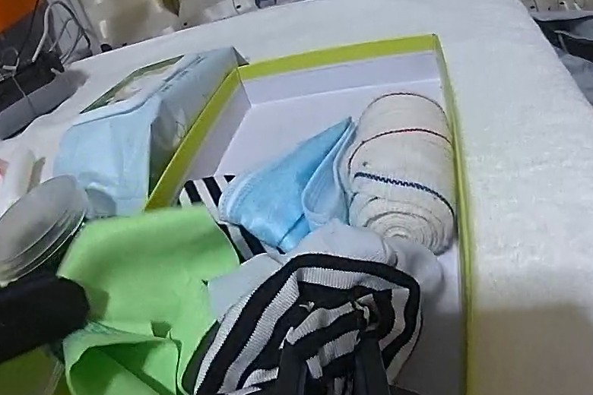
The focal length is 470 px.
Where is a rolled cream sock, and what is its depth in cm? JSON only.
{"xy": [408, 168], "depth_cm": 17.4}
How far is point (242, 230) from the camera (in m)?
0.188
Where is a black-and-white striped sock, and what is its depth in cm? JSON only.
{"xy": [321, 312], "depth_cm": 12.2}
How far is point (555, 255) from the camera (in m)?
0.182
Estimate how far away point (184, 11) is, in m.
0.697
